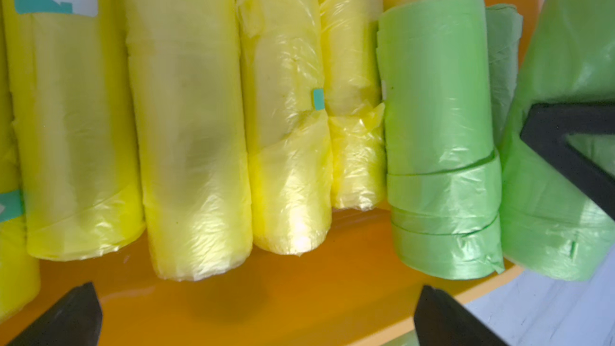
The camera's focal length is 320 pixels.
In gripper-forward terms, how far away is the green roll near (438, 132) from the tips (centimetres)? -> 6.1
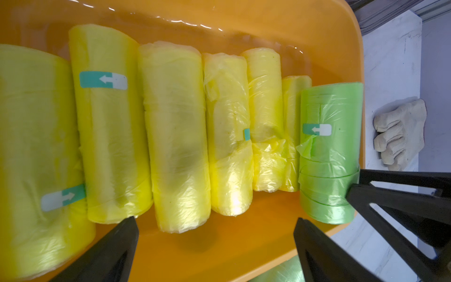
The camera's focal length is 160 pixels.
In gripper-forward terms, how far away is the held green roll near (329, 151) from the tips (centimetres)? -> 6.6
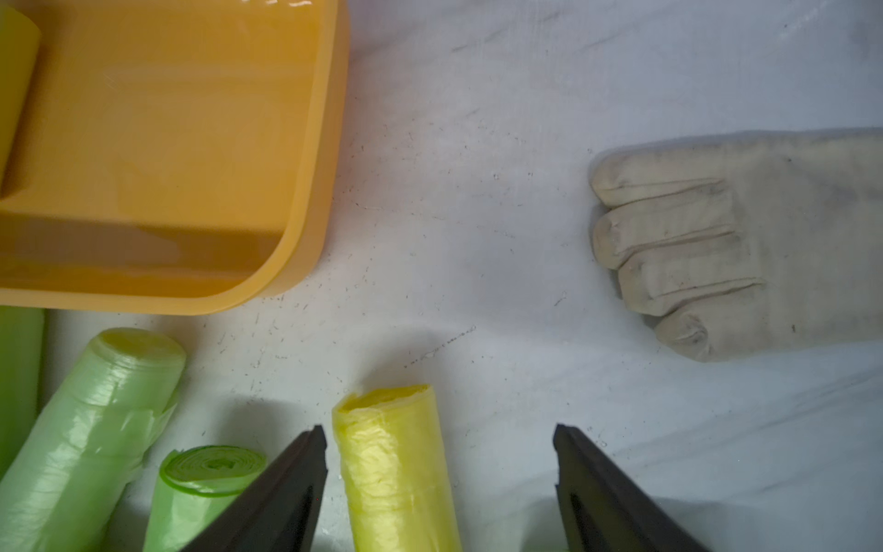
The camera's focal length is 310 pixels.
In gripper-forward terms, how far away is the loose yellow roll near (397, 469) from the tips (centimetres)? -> 3.4
